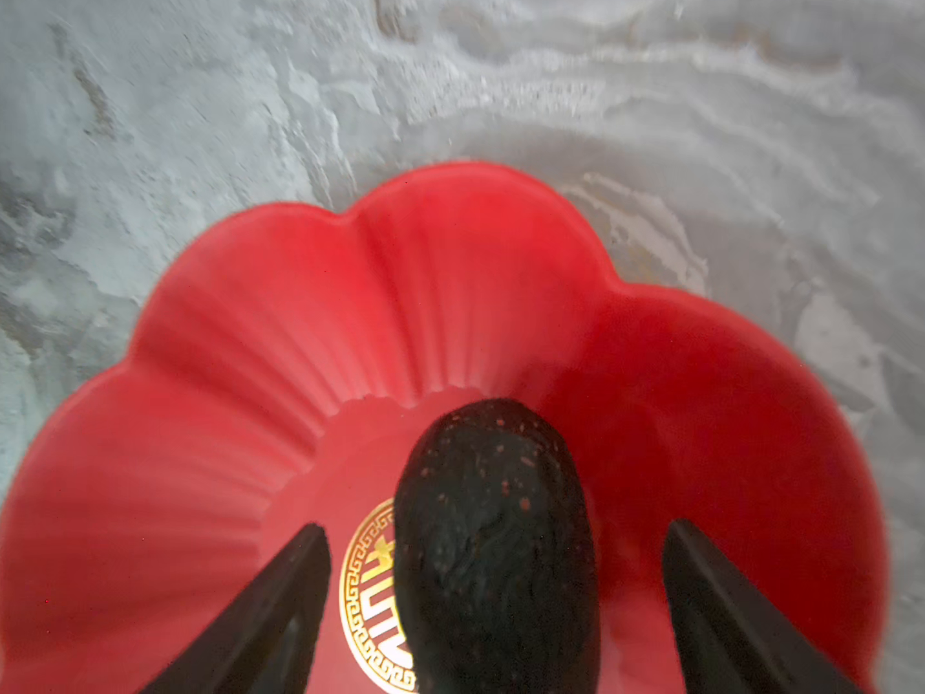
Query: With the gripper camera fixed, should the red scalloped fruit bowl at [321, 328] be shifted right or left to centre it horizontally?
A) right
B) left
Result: A) right
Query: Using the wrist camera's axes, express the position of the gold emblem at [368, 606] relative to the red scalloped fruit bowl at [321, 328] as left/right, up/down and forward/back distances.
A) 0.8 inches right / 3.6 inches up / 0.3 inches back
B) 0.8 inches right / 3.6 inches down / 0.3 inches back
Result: B) 0.8 inches right / 3.6 inches down / 0.3 inches back
